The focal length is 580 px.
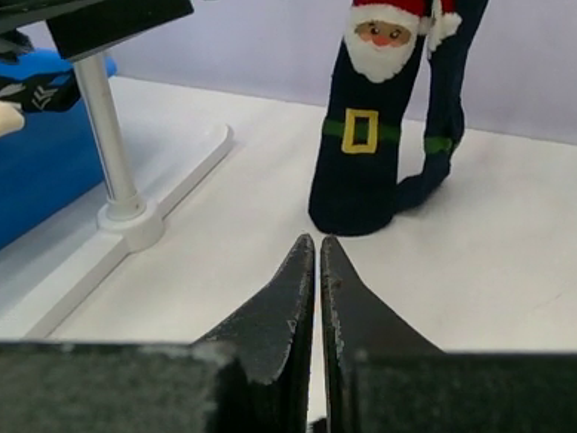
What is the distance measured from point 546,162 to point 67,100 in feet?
1.529

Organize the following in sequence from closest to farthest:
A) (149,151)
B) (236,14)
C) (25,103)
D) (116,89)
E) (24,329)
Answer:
(24,329) → (25,103) → (149,151) → (236,14) → (116,89)

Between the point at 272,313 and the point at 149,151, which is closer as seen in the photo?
the point at 272,313

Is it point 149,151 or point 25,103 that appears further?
point 149,151

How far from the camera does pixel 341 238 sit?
1.693 ft

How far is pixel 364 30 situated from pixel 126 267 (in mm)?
283

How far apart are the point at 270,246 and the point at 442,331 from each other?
0.173 metres

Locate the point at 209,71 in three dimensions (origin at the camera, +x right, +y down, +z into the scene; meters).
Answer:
(-0.116, -0.216, 0.864)

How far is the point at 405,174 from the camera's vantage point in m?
0.592

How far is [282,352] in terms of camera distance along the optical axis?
0.079m

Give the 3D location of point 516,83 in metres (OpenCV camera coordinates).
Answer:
(0.253, -0.147, 0.619)

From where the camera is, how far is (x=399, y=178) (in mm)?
586

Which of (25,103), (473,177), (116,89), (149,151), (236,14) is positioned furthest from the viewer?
(116,89)

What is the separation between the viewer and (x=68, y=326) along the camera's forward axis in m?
0.462

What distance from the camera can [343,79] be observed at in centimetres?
47.7

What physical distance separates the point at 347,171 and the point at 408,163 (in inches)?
4.99

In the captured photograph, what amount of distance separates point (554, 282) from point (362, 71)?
0.224 meters

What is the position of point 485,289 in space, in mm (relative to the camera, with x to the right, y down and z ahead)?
(151, 56, 440)

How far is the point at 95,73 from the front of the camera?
45.7cm

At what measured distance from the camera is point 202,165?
0.624 m

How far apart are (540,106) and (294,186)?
287mm

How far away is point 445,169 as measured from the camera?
52.1 cm

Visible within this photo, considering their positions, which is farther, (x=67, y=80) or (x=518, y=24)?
(x=518, y=24)
